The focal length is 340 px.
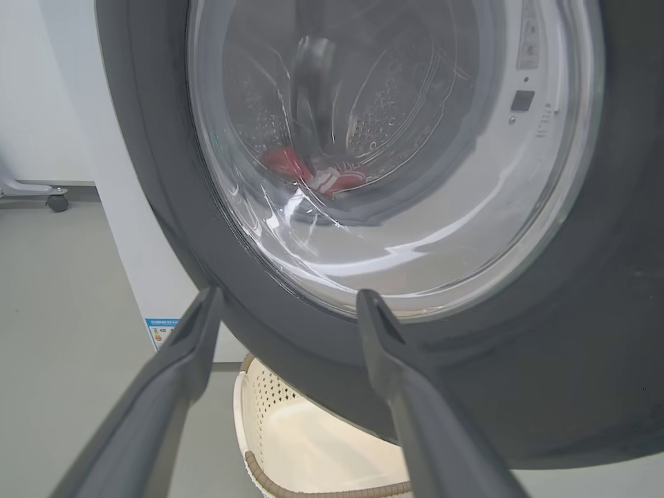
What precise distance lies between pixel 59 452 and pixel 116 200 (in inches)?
14.32

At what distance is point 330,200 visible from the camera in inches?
16.99

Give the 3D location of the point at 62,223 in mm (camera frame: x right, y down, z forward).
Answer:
(-735, -68, 845)

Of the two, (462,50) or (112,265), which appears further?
(112,265)

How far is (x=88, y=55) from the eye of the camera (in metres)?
0.267

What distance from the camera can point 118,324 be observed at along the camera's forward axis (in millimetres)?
605

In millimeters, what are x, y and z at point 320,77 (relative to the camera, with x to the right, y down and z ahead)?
(-12, -186, 363)

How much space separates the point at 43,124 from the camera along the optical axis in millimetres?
777

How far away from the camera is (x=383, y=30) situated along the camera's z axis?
13.19 inches

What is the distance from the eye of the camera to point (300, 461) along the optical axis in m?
0.447

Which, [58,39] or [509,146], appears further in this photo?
[509,146]

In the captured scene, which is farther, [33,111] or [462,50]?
[33,111]

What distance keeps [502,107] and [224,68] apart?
0.932 feet

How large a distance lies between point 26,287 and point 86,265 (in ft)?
0.402

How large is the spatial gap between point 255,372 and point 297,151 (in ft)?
0.945

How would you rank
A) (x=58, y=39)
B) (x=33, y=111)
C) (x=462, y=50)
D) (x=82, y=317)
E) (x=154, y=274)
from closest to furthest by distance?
(x=58, y=39) < (x=462, y=50) < (x=154, y=274) < (x=82, y=317) < (x=33, y=111)

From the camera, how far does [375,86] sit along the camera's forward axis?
37.4 centimetres

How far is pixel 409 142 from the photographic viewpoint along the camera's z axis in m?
0.402

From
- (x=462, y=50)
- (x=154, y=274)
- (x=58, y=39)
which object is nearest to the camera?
(x=58, y=39)

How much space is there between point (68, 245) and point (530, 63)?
3.190ft

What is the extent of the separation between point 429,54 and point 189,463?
0.567 metres

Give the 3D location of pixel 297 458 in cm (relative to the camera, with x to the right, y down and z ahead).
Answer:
(-4.5, 27.9, 45.0)

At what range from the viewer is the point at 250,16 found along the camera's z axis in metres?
0.298
